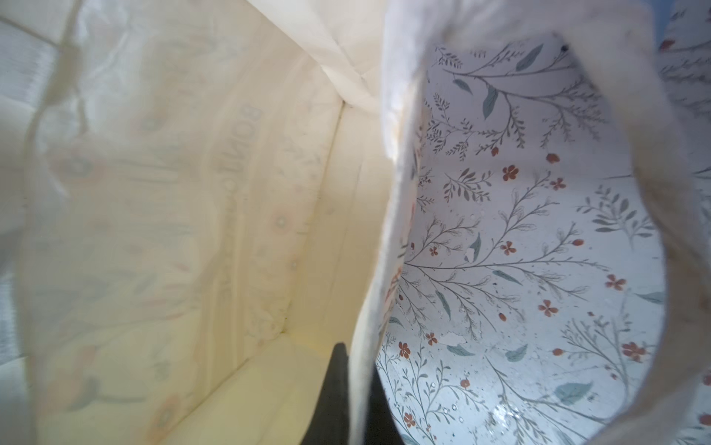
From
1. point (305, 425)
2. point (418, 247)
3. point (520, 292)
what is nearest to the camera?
point (305, 425)

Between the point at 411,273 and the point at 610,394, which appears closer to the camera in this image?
the point at 610,394

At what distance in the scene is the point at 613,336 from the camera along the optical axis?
8.29 inches

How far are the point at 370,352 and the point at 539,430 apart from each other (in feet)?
0.884

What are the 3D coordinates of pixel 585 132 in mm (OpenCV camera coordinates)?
(229, -78, 244)

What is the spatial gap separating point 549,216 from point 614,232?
1.90 inches

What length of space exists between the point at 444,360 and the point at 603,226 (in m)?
0.209

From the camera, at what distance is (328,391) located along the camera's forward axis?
7.1 centimetres

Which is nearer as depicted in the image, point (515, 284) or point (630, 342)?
point (630, 342)

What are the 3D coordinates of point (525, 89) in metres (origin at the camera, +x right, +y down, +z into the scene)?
(0.200, -0.138, 0.287)

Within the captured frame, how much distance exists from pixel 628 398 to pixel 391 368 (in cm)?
23.5

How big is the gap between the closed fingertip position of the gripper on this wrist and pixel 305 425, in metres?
0.139

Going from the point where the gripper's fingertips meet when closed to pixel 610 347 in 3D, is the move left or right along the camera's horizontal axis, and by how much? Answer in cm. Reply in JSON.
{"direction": "right", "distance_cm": 21.9}

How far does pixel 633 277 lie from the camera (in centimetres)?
20.8

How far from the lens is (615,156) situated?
226 mm

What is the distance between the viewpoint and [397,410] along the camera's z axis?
13.32 inches

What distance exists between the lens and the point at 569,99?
0.841 ft

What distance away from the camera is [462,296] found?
30.2cm

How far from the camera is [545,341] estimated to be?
24.1 cm

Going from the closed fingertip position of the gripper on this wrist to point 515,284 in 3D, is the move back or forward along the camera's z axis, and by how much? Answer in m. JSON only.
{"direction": "forward", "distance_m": 0.170}

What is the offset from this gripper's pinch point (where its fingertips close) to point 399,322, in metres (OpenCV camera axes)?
(0.067, 0.088, 0.261)

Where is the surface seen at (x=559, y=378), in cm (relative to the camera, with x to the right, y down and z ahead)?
(19.2, 13.9, 23.0)

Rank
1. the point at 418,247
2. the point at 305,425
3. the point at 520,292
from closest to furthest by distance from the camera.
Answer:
the point at 305,425
the point at 520,292
the point at 418,247

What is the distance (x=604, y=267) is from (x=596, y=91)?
159mm

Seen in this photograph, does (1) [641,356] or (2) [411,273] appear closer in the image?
(1) [641,356]

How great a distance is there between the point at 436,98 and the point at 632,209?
25.1cm

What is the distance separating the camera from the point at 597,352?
21.6 centimetres
